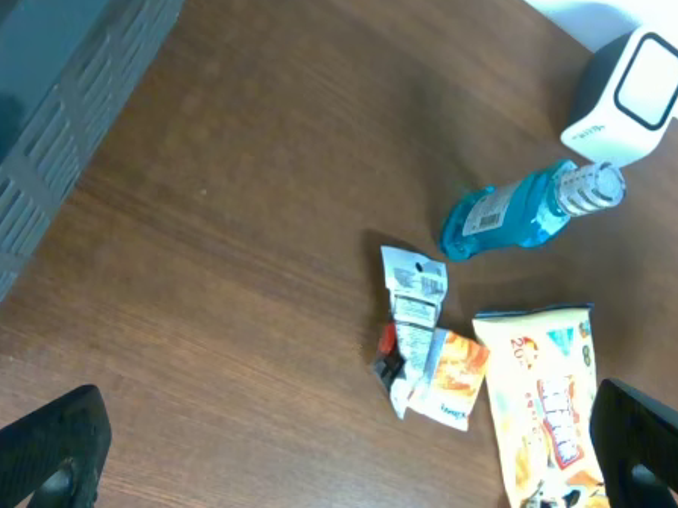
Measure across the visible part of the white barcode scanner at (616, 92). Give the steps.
Real span ~ 10.1 cm
Edge pixels: (582, 76), (669, 119)
Span in the image = sqrt((669 - 582)**2 + (119 - 76)**2) = 97 px
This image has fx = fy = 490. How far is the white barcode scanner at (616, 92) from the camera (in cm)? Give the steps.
Depth = focal length * real span / span in the image = 490 * 10.1 / 97 = 51.0 cm
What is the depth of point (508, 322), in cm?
46.3
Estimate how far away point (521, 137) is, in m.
0.528
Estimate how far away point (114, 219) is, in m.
0.368
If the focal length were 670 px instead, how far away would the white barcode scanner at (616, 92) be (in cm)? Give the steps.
Depth = focal length * real span / span in the image = 670 * 10.1 / 97 = 69.8 cm
